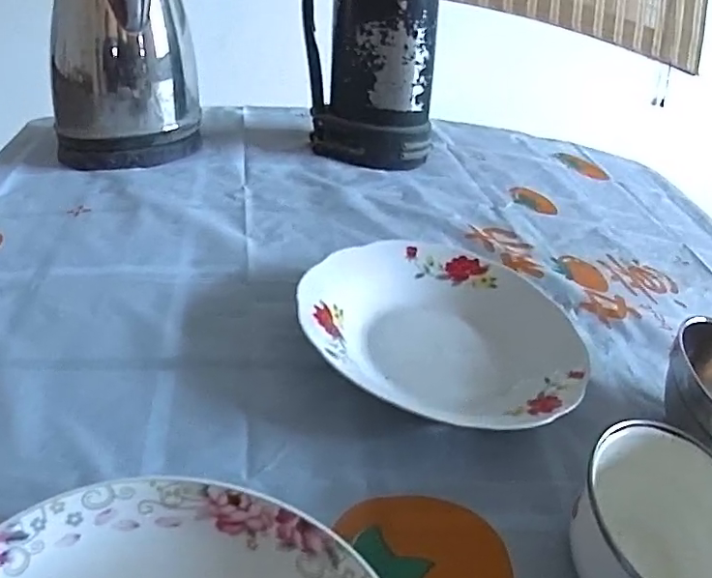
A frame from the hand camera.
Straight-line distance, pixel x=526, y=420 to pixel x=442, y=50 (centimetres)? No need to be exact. 179 cm
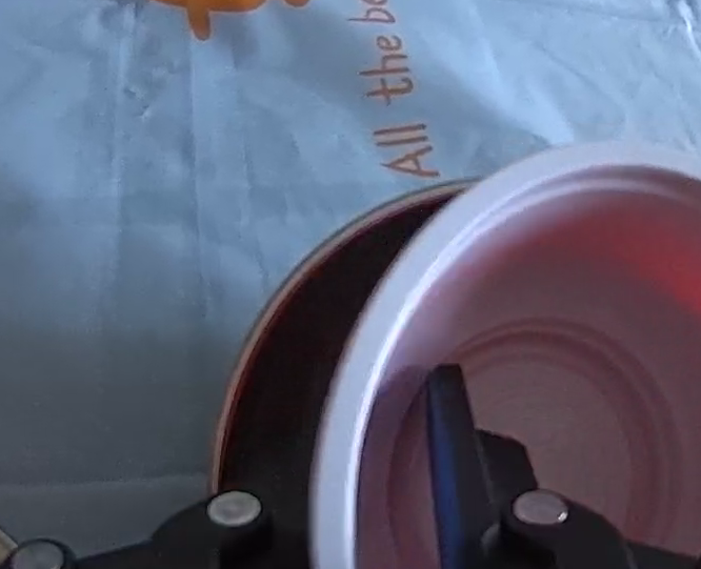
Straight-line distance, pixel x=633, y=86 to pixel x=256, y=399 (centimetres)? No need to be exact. 21 cm
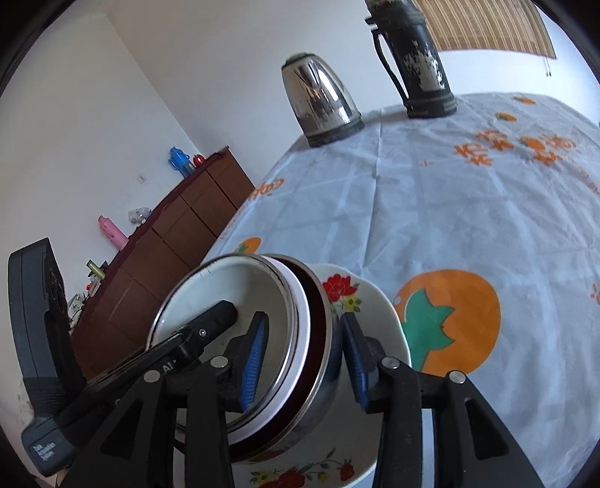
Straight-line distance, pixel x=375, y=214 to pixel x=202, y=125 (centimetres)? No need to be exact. 255 cm
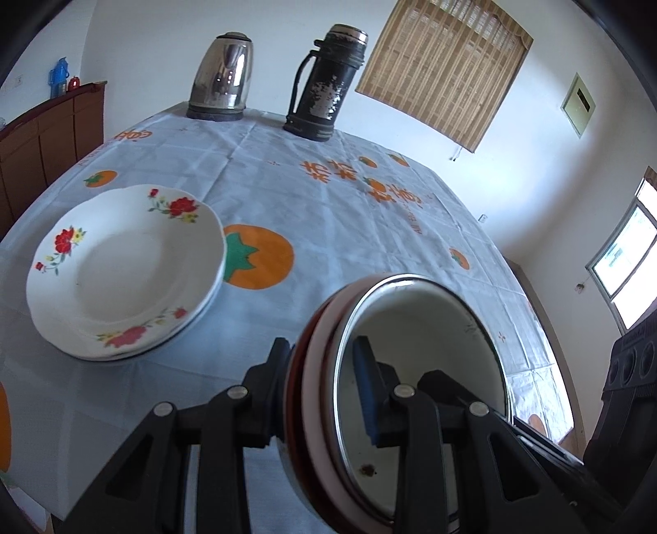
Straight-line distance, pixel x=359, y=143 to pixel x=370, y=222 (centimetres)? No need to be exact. 49 cm
